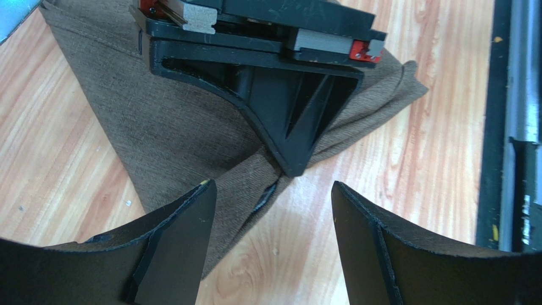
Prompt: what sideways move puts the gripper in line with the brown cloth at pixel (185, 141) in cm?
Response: left: 6.4

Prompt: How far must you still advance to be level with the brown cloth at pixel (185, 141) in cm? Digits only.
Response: 5.3

